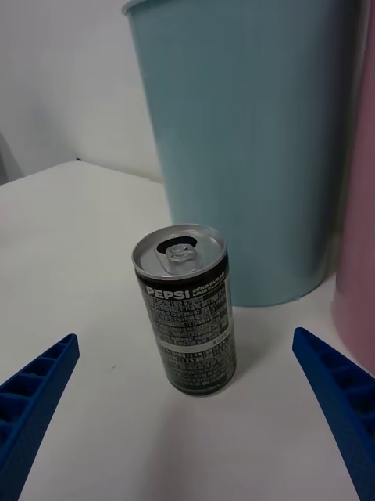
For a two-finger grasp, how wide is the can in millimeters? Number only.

49

